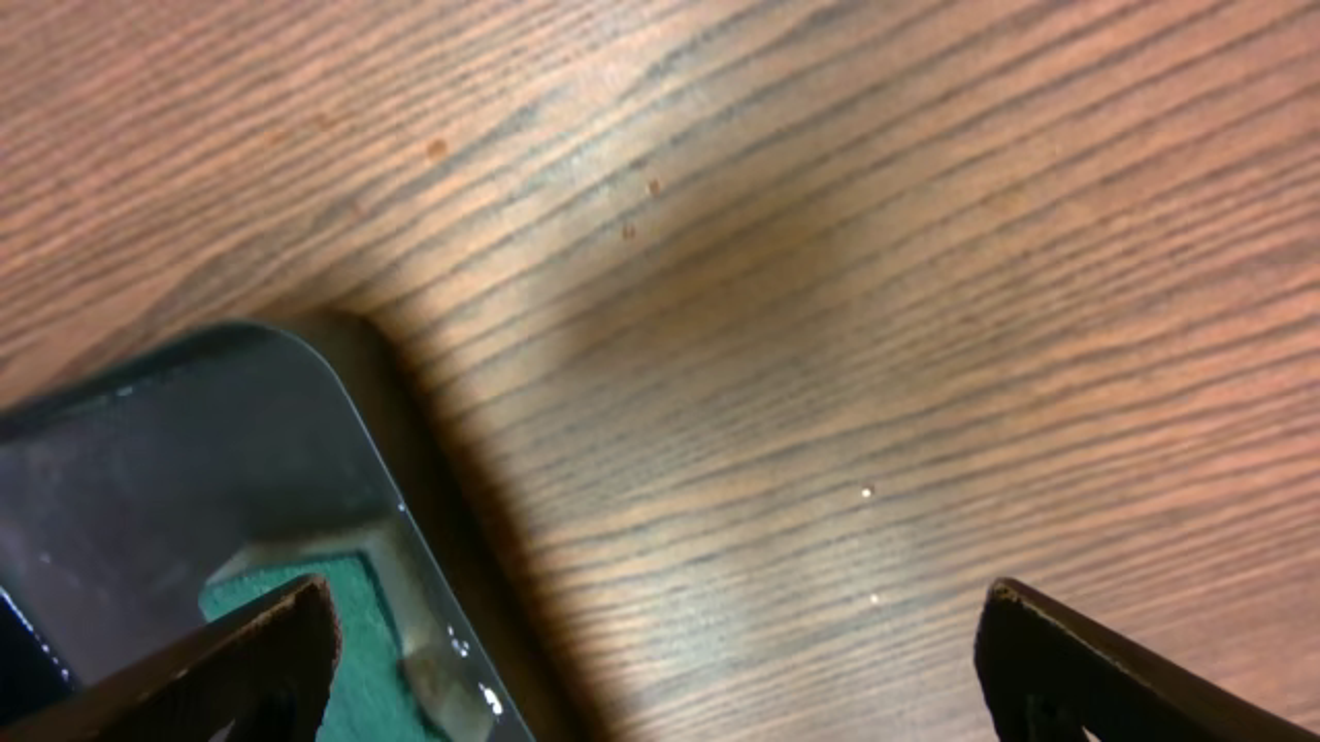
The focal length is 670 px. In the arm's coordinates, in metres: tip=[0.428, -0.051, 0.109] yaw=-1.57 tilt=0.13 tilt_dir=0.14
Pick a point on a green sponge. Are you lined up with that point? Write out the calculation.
Green sponge: pixel (374, 712)
Where the gripper would land: (663, 371)
Gap right in the image ≈ -0.090 m
Gap up in the image ≈ -0.104 m
Image right, in the arm's axes = (cos(yaw), sin(yaw)) = (cos(-1.57), sin(-1.57)) = (0.001, -1.000)
Image up, in the arm's axes = (-sin(yaw), cos(yaw)) = (1.000, 0.001)
Move = gap right × image right + gap up × image up = -0.090 × (0.001, -1.000) + (-0.104) × (1.000, 0.001) = (-0.104, 0.090) m
New position = tip + move = (0.428, -0.051) + (-0.104, 0.090) = (0.324, 0.039) m
Length of the move = √((-0.104)² + 0.090²) = 0.138 m
Lined up (within 0.02 m)? 0.138 ≥ 0.02, so no
